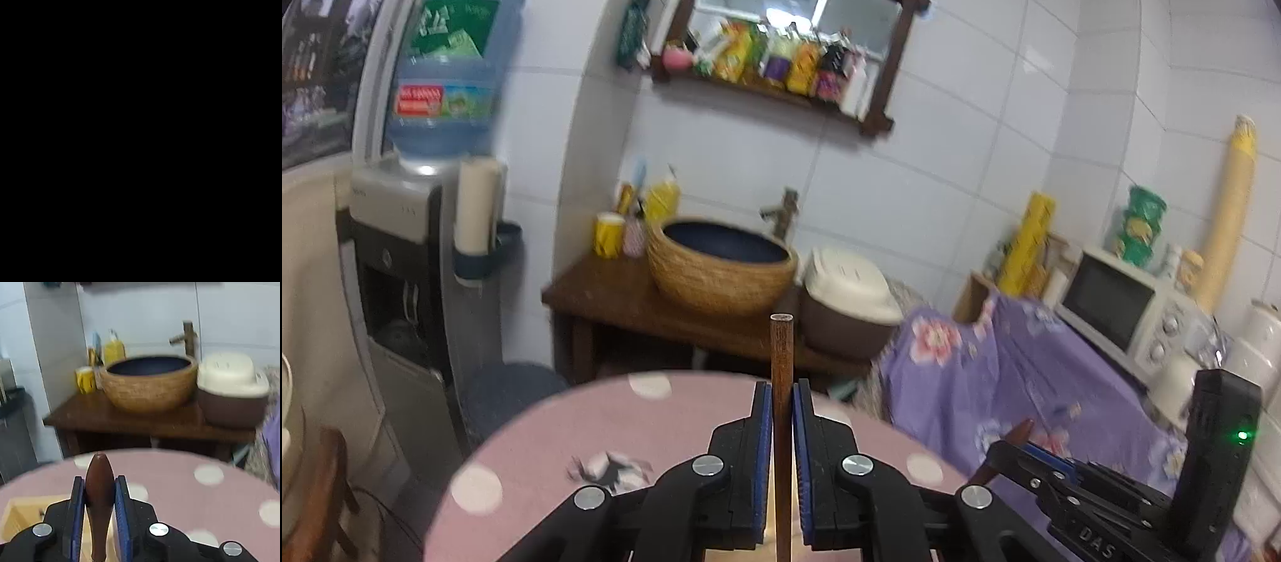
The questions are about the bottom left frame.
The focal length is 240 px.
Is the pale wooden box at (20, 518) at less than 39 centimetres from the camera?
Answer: Yes
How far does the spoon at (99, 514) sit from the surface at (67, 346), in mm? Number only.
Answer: 1069
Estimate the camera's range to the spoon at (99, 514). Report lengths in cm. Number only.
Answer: 11.3
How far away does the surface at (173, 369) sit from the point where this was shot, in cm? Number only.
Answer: 101.0
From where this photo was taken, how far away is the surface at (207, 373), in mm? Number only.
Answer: 680
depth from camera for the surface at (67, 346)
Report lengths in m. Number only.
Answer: 1.055
